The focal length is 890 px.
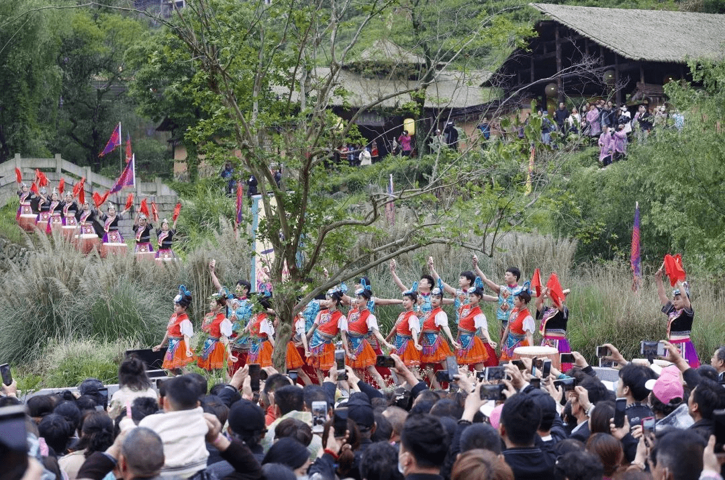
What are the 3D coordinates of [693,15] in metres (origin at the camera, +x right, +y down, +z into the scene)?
(10.22, -6.95, 27.53)

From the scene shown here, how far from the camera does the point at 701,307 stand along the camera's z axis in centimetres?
1345

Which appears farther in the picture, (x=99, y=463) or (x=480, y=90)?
(x=480, y=90)

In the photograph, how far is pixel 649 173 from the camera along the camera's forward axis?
16.6 metres

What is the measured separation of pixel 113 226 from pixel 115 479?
18.0 m

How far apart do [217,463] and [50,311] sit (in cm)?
1141

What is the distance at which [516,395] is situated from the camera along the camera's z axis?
438 centimetres

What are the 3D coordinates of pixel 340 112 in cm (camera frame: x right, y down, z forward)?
(-69, -403, 2811)

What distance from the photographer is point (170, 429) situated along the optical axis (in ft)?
13.8

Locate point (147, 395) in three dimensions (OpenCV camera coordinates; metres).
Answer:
(-1.42, 1.03, 5.89)

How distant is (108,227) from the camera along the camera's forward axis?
21.4m

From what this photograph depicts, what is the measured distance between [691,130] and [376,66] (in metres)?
9.08

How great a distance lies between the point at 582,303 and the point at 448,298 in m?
2.09

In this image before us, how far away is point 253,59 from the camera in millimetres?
7734

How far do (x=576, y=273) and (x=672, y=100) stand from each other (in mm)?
3543

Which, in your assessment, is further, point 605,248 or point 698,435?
point 605,248

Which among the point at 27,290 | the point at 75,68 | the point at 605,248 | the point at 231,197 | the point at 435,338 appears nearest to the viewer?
the point at 435,338

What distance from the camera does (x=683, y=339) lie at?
1111 cm

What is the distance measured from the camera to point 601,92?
85.7 feet

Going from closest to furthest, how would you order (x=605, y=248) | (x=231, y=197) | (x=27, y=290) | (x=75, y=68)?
(x=27, y=290), (x=605, y=248), (x=231, y=197), (x=75, y=68)

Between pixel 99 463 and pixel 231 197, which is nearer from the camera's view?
pixel 99 463

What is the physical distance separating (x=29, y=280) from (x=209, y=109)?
832 centimetres

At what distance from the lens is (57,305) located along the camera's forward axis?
1489 centimetres
